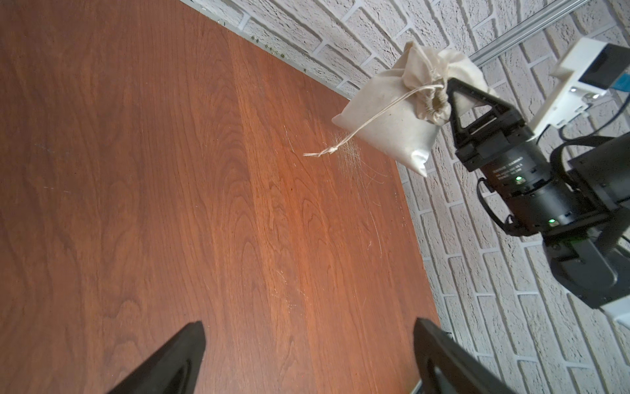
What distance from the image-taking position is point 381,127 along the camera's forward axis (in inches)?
11.95

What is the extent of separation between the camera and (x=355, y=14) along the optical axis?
0.465 meters

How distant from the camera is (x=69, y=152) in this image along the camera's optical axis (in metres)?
0.209

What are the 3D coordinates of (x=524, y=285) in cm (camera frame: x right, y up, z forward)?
(56.7, -20.2, 58.2)

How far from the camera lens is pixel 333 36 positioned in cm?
49.9

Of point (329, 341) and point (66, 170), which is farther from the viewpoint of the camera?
point (329, 341)

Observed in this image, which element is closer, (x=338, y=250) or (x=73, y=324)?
(x=73, y=324)

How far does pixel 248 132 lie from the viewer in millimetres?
363

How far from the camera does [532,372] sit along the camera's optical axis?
0.571 metres

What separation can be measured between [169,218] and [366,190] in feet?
1.478

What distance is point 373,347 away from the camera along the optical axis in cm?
43.6

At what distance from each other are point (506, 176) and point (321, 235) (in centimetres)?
27.8

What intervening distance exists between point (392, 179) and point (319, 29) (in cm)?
44.1

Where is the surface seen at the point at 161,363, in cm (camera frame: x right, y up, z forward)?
(-4.7, -4.7, 6.9)

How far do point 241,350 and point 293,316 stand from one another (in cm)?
8.6

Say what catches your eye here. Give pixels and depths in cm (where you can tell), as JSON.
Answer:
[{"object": "thin beige cord", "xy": [383, 110]}, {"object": "knot", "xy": [330, 150]}, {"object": "gathered hem", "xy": [438, 109], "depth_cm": 28.3}]

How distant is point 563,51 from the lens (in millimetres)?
542

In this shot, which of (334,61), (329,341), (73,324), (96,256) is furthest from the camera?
(334,61)
